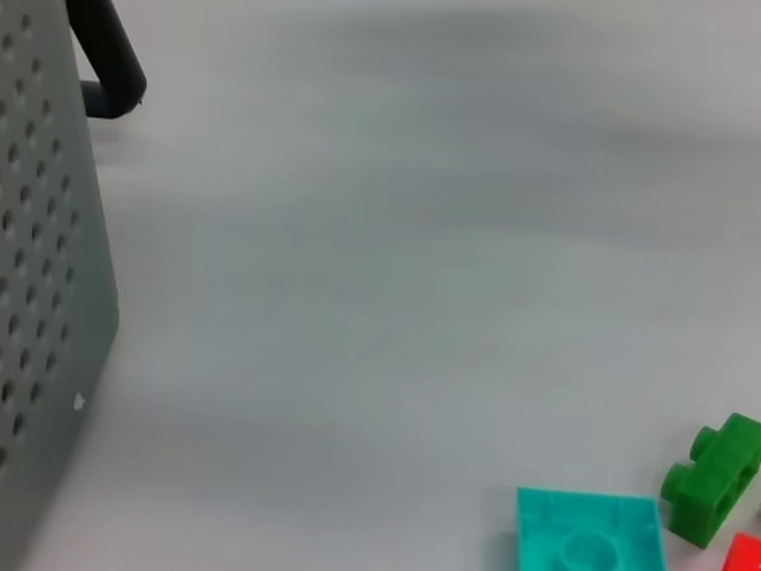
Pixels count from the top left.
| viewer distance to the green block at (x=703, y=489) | 22.7 centimetres |
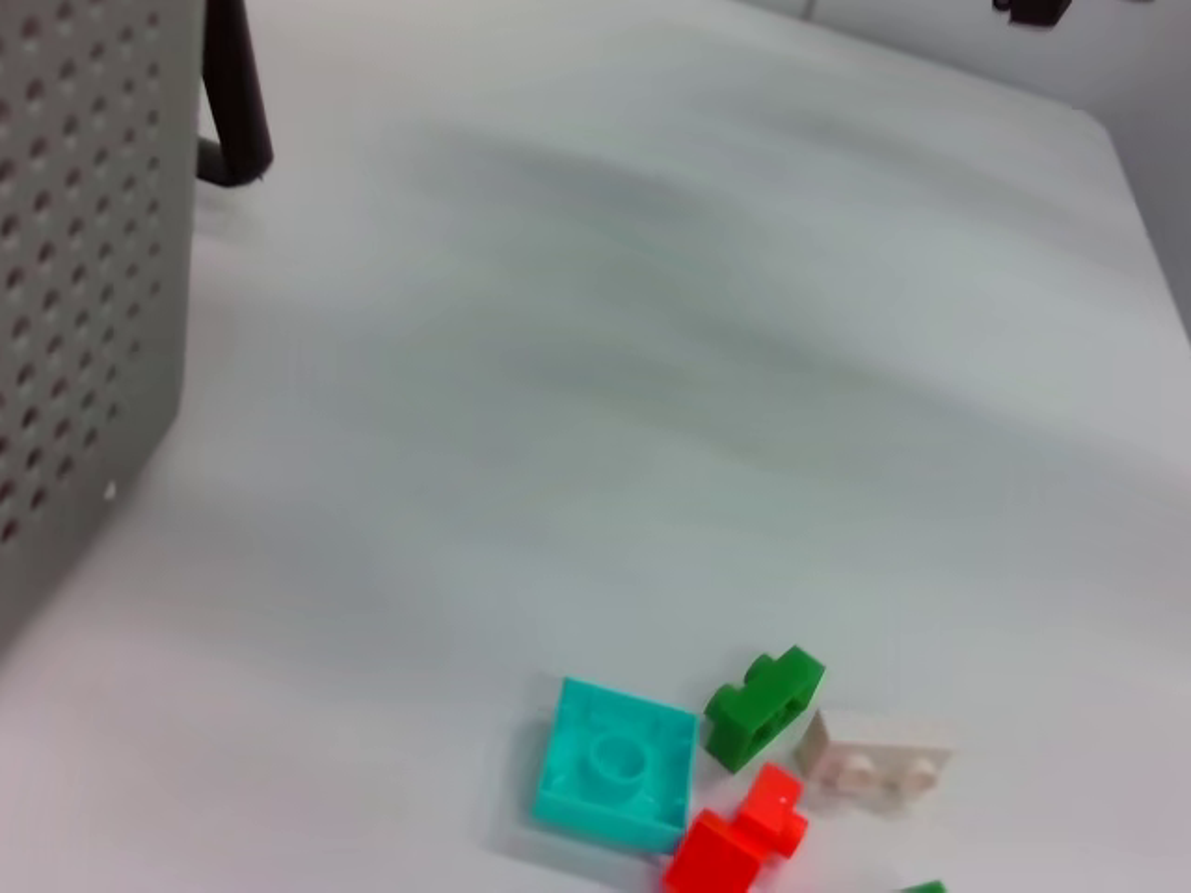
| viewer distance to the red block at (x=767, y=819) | 23.3 centimetres |
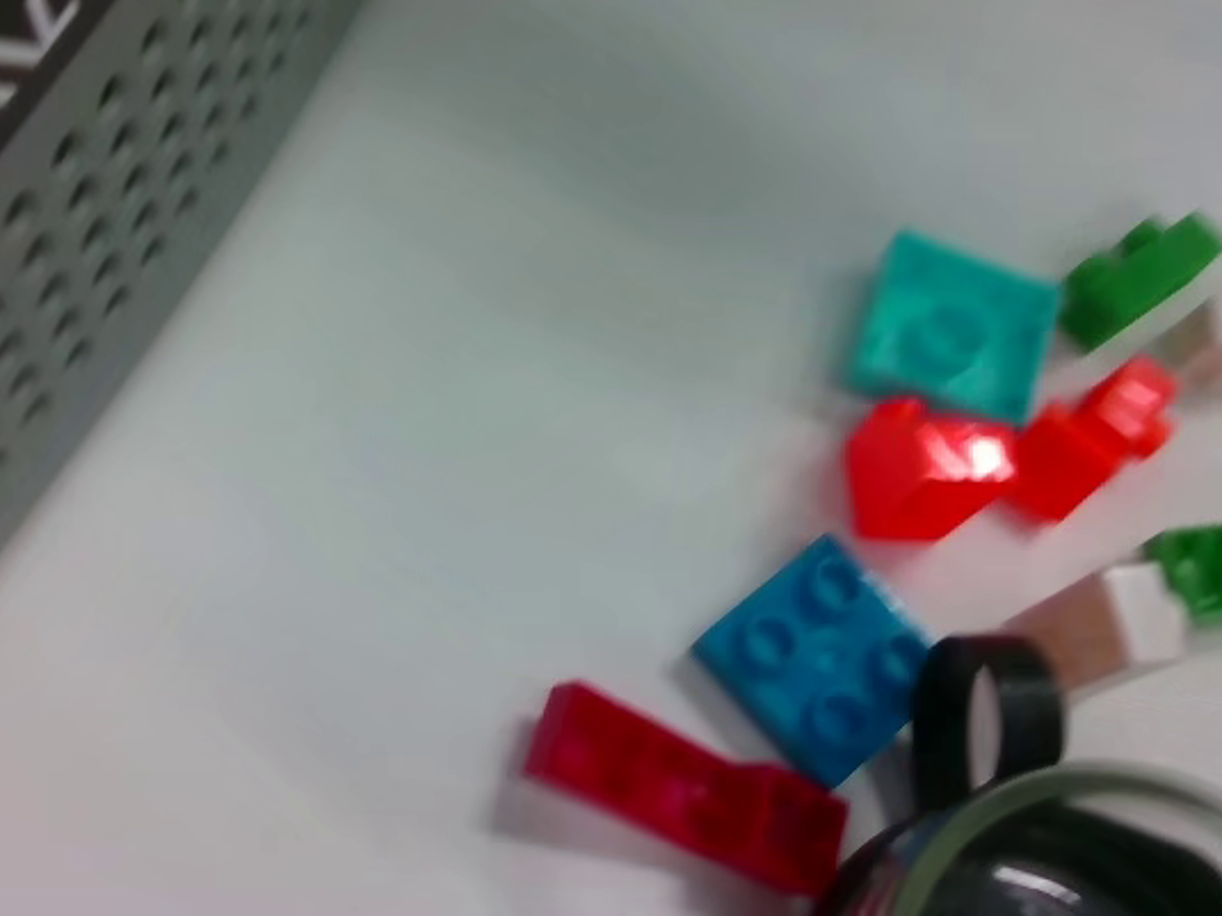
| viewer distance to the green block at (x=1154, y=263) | 26.6 centimetres |
